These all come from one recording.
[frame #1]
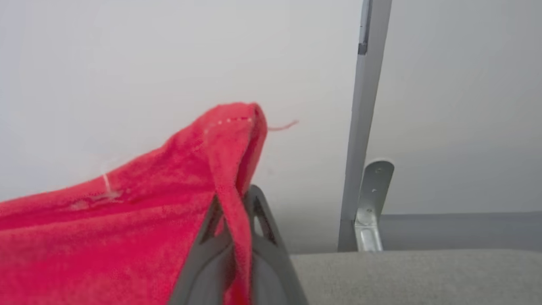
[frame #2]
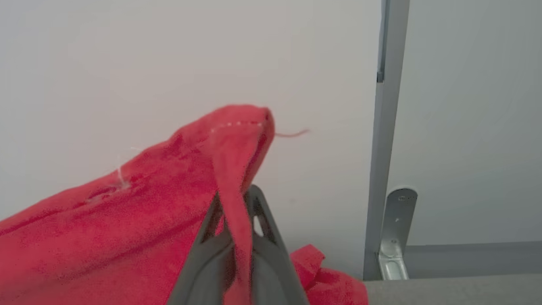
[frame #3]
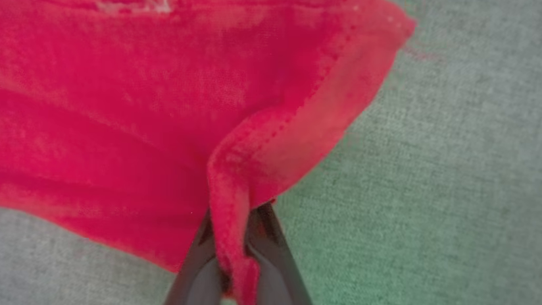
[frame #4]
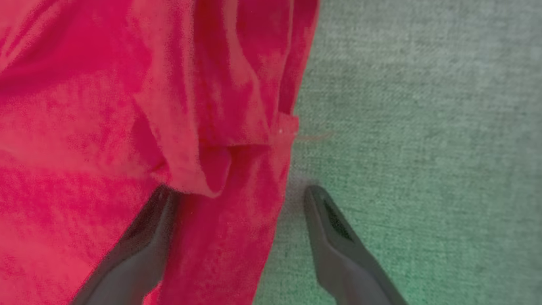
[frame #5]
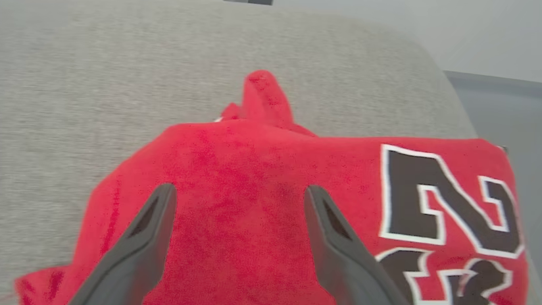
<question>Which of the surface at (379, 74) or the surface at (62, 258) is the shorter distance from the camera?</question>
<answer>surface at (62, 258)</answer>
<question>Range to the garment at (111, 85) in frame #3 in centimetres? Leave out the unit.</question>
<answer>9</answer>
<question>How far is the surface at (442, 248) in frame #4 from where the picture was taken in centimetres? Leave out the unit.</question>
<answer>10</answer>
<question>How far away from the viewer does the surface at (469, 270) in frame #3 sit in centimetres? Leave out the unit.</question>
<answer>11</answer>
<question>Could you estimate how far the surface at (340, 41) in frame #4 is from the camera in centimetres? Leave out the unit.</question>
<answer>9</answer>
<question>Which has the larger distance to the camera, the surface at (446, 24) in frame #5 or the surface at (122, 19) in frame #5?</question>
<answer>surface at (446, 24) in frame #5</answer>
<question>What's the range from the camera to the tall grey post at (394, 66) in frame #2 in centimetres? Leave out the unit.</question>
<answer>35</answer>
